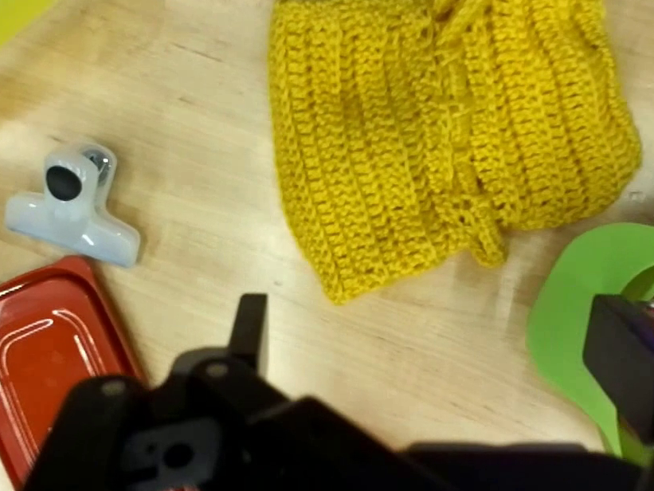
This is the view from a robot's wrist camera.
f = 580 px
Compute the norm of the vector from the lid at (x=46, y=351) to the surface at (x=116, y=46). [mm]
roughly 207 mm
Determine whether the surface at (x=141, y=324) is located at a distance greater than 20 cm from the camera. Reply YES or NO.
YES.
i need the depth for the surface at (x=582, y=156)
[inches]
Roughly 13 in.
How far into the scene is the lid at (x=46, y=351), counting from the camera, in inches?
Close to 15 in.
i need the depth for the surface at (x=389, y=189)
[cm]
That's 32 cm.
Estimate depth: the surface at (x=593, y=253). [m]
Depth: 0.27 m.
